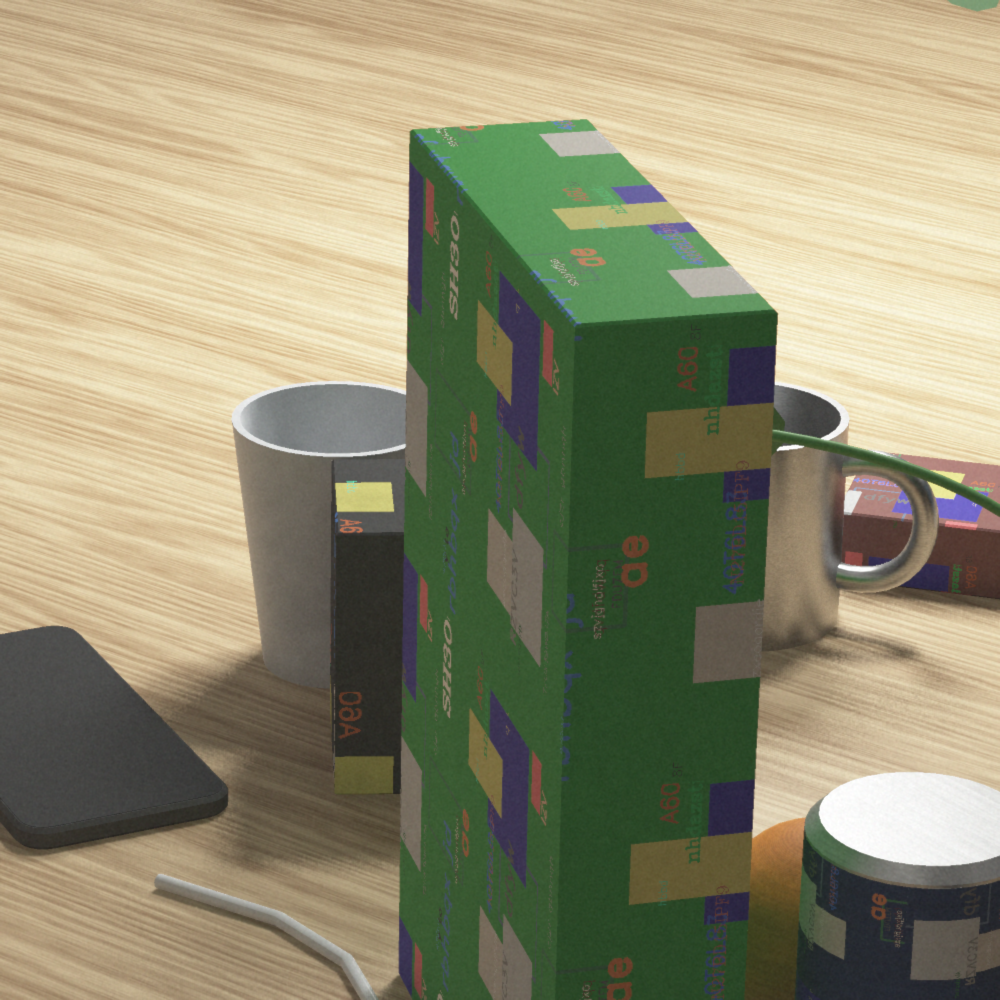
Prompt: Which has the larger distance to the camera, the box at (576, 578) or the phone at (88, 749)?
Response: the phone

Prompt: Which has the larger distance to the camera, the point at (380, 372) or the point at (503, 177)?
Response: the point at (380, 372)

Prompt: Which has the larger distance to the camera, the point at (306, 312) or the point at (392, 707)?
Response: the point at (306, 312)

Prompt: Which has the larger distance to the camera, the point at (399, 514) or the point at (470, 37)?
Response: the point at (470, 37)

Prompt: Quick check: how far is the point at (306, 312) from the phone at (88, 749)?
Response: about 49 cm

